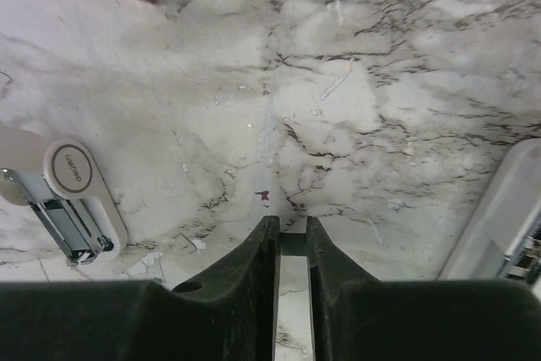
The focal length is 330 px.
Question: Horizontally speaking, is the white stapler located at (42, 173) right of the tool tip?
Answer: No.

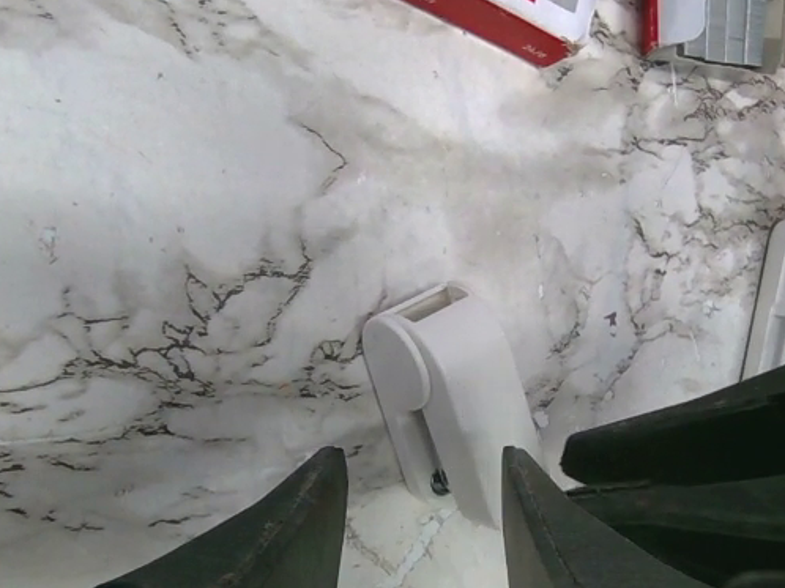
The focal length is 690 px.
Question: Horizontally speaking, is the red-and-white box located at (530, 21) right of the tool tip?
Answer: Yes.

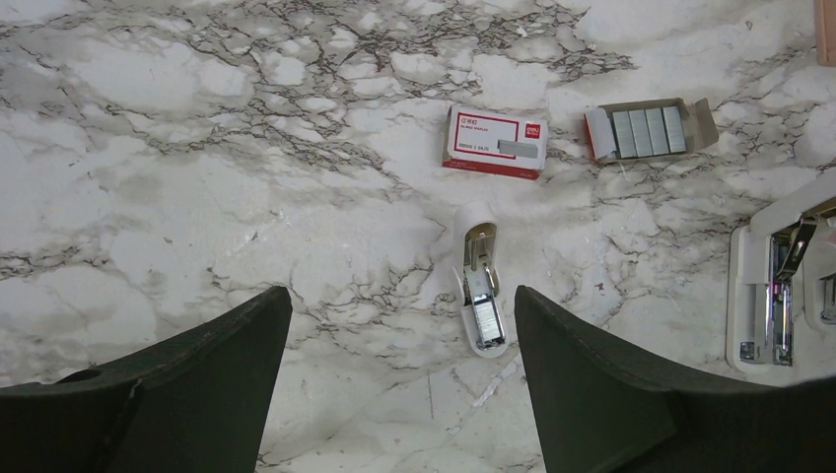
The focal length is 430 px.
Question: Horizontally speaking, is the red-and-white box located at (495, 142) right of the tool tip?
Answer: Yes.

